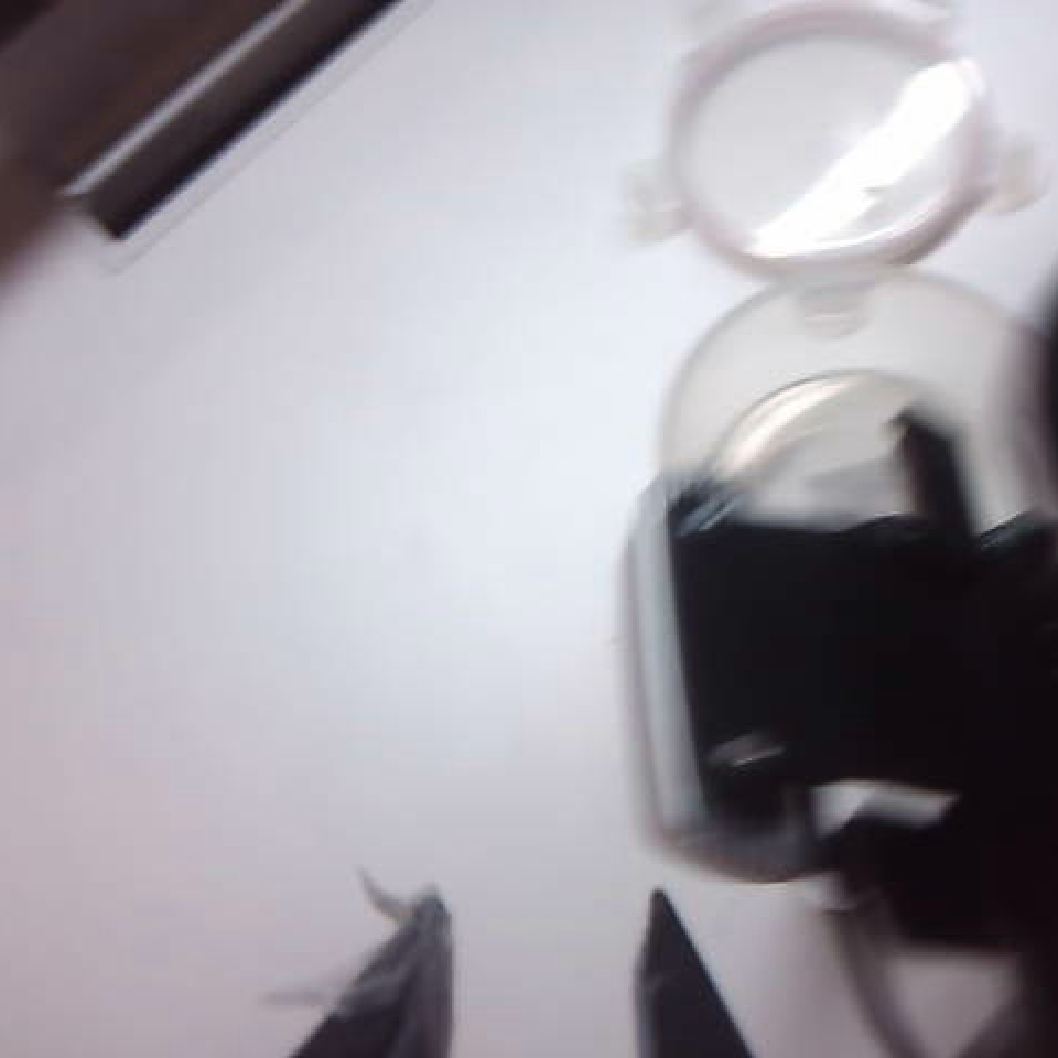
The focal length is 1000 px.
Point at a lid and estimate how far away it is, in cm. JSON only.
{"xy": [836, 144], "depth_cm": 50.5}
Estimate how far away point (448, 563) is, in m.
0.464
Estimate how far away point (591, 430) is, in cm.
47.5
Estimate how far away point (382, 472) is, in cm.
48.4
